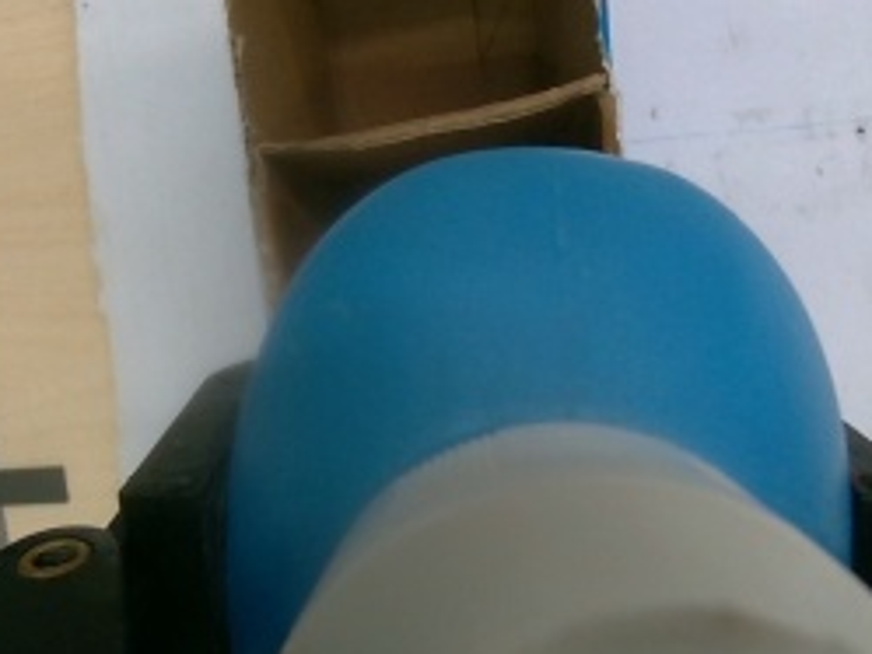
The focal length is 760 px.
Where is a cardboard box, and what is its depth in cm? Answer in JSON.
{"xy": [418, 50], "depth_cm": 35.4}
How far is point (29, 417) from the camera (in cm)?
42.0
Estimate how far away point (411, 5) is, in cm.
35.2
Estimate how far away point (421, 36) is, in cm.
35.3
